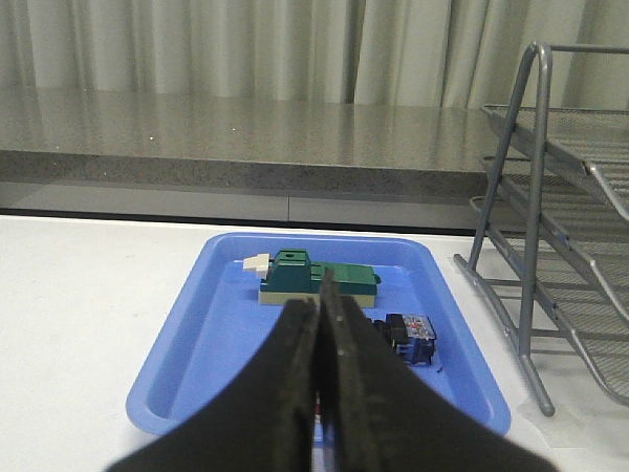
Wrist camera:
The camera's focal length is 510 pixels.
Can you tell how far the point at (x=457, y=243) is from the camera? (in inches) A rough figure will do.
28in
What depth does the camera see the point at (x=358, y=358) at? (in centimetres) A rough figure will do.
9cm
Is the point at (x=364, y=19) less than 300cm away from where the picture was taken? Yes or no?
yes
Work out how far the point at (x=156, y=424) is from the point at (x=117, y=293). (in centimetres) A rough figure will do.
25cm
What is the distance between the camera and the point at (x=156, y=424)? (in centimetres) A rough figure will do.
34cm
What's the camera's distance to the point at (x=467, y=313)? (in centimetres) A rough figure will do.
55cm
